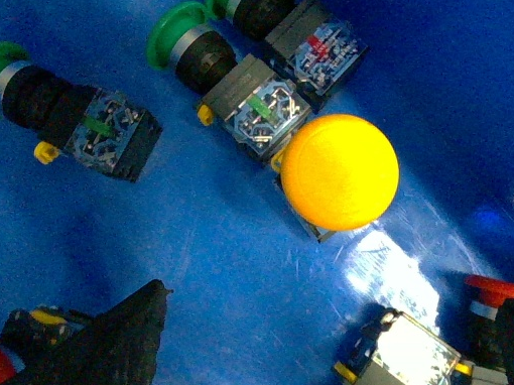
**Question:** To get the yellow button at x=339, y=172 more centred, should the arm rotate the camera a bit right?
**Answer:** yes

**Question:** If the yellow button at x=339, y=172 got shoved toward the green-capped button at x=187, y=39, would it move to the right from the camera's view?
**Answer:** no

